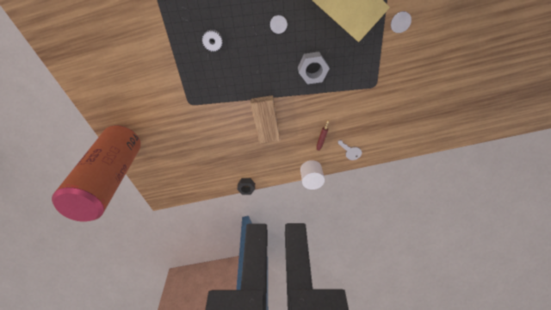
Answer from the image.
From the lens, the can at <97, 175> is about 34 cm away.
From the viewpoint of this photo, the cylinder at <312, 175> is 45 cm away.
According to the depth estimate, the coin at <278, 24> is 34 cm from the camera.
